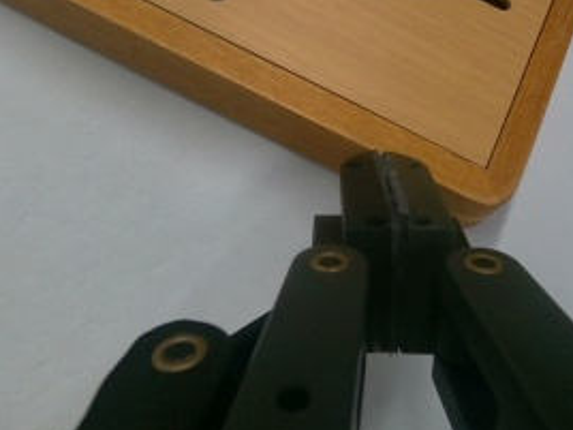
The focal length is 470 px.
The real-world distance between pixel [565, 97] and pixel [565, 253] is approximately 5cm.
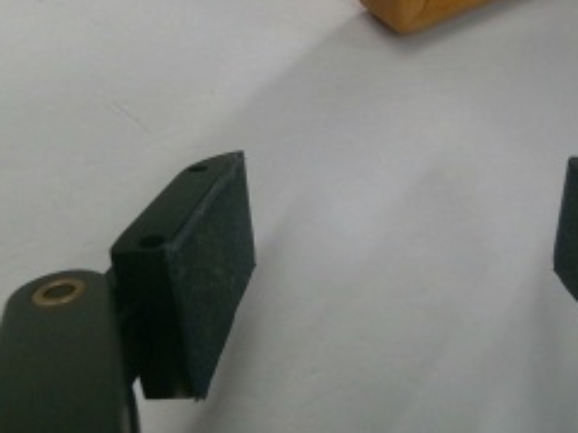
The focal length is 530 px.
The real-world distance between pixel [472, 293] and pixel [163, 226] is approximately 8cm.
